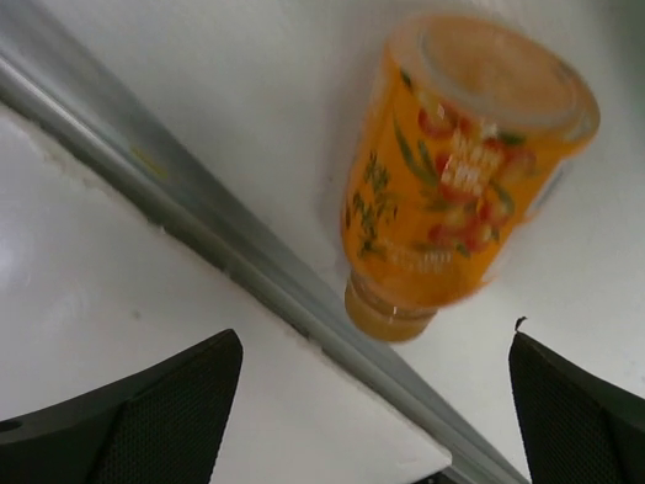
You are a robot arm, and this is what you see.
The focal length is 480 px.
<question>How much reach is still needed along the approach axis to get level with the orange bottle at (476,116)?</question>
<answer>0.9 in</answer>
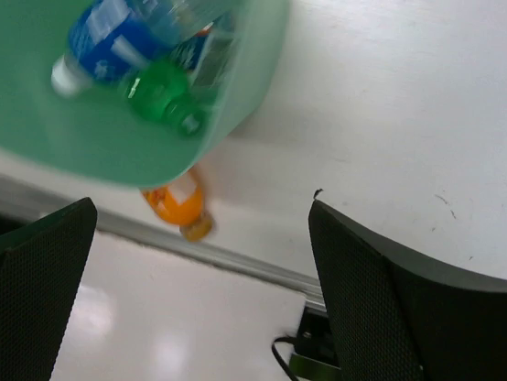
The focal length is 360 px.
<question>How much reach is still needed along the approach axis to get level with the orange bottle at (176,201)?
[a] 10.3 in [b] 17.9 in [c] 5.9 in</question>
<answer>c</answer>
